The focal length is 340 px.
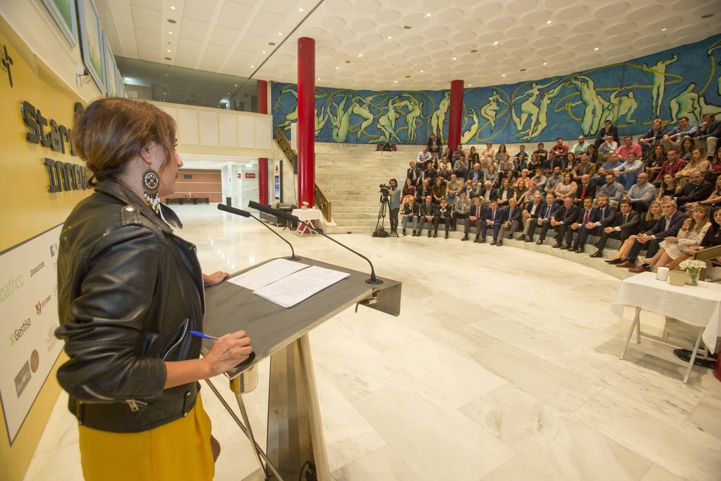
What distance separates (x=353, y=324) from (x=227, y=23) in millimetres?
8243

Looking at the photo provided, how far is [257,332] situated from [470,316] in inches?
119

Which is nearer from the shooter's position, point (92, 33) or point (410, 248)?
point (92, 33)

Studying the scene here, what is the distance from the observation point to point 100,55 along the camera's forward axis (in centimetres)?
501

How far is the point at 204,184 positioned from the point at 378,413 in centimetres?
2219

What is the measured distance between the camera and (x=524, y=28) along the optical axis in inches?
308

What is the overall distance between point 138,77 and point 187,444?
47.0ft

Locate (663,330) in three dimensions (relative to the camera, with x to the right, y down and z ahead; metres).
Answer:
(2.87, 0.85, 3.18)

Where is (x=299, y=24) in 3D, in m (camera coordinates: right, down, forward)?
(-1.43, -5.09, 7.94)

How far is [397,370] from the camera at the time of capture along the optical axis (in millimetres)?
2465

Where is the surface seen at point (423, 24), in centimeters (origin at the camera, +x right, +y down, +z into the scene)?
(147, -504, 786)

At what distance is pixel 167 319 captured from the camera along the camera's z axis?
729mm

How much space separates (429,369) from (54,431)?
227 cm

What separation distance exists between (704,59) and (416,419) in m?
11.6

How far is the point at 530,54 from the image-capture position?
9.42 metres

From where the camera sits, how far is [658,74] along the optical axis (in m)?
9.08

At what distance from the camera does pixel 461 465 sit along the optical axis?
1.65 meters

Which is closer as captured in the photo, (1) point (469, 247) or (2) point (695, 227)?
(2) point (695, 227)

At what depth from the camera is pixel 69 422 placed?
1909 mm

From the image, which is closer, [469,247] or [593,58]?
[469,247]

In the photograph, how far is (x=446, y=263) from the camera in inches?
230

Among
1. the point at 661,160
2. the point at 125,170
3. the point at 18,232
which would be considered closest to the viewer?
the point at 125,170

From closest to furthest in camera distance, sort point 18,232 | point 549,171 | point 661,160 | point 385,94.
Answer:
point 18,232 → point 661,160 → point 549,171 → point 385,94
